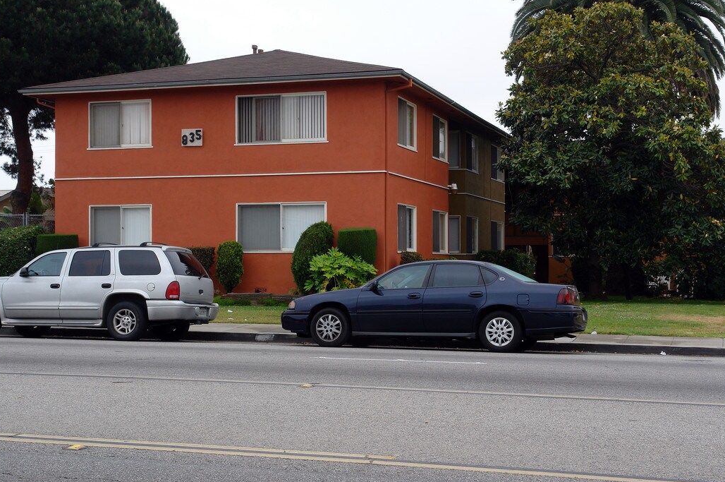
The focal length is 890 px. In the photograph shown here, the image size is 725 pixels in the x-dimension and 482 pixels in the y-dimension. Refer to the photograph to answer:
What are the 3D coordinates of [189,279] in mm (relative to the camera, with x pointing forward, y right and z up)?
(16493, -3215, -720)

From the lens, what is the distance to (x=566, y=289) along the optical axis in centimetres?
1434

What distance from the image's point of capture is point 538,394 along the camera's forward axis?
379 inches

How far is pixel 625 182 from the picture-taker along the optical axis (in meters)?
25.1

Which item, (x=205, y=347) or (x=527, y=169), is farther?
(x=527, y=169)

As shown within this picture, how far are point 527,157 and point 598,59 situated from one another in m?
3.77

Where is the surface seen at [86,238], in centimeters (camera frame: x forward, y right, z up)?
(2515, -782, 6)

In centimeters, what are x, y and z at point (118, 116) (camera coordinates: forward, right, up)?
(2503, -687, 352)

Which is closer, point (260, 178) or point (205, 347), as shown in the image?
point (205, 347)

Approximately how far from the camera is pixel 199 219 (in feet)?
80.2

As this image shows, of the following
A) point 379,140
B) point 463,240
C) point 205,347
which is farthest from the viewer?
point 463,240

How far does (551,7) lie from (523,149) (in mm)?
7352

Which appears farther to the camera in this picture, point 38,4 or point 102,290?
point 38,4

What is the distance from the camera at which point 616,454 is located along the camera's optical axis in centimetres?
671

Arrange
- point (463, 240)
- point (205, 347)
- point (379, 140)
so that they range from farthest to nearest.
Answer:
point (463, 240) > point (379, 140) > point (205, 347)

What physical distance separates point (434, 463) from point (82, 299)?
37.7 feet

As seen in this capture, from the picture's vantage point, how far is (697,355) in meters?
14.8

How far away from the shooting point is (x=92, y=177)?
82.2ft

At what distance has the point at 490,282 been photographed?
47.7 feet

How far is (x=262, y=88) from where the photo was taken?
23758 mm

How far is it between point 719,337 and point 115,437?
41.1ft

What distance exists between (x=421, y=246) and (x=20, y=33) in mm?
17846

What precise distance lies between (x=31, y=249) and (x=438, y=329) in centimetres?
1489
